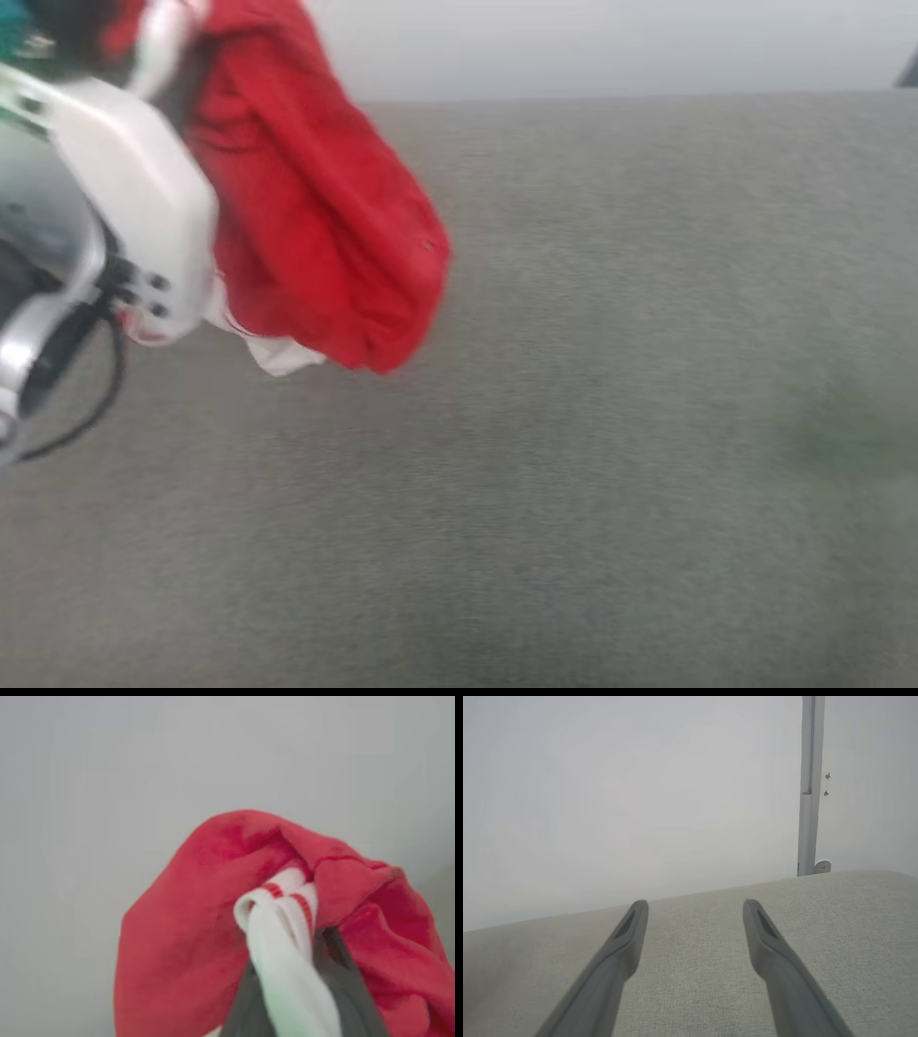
[request] Work out how far the surface at (x=185, y=820) is from the surface at (x=166, y=707).
[A] 49.0 centimeters
[B] 20.6 centimeters
[C] 13.3 centimeters
[D] 31.7 centimeters
[reply] [C] 13.3 centimeters
[request] The surface at (x=343, y=801) is how far from the camera?
[A] 105.0 centimeters
[B] 49.9 centimeters
[C] 221.3 centimeters
[reply] [B] 49.9 centimeters
[request] Estimate the true distance between the surface at (x=202, y=809) and the surface at (x=22, y=712).
[A] 36.7 centimeters
[B] 20.2 centimeters
[C] 66.7 centimeters
[D] 11.1 centimeters
[reply] [B] 20.2 centimeters
[request] What distance separates the surface at (x=403, y=702) from the surface at (x=343, y=801)?
[A] 9.3 centimeters
[B] 15.9 centimeters
[reply] [B] 15.9 centimeters
[request] The surface at (x=22, y=712) closer than 53 centimeters to the lens?
[A] Yes
[B] No
[reply] [A] Yes
